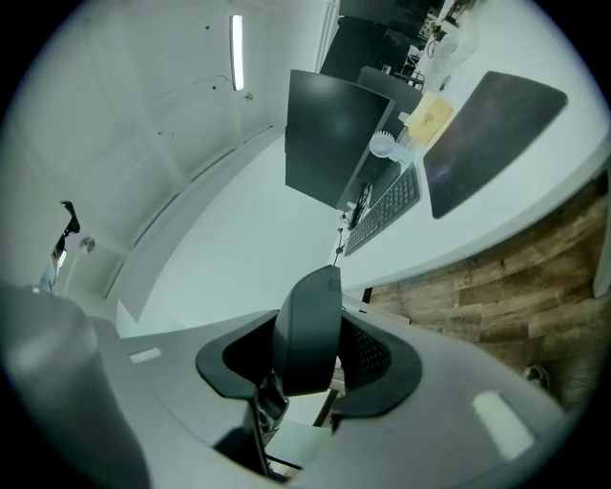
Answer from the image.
At what distance from the camera does the dark mouse at (306, 333) appear?
7.4 centimeters

Range to the spot at (234, 221)?
170.2 centimeters

how far apart the spot at (253, 211) and the dark mouse at (306, 333)
189.7 centimeters

I'd like the distance from the camera to the spot at (366, 356).
6.4 centimeters

Looking at this photo, what's the depth of the spot at (306, 150)?
53.6 centimeters

Checking: how far is the spot at (253, 211) from my camera right now?
178.2 centimeters

Tell me the distance from the viewpoint to the spot at (383, 359).
5.3 centimeters

Let me know the depth of the spot at (259, 224).
172.1 centimeters

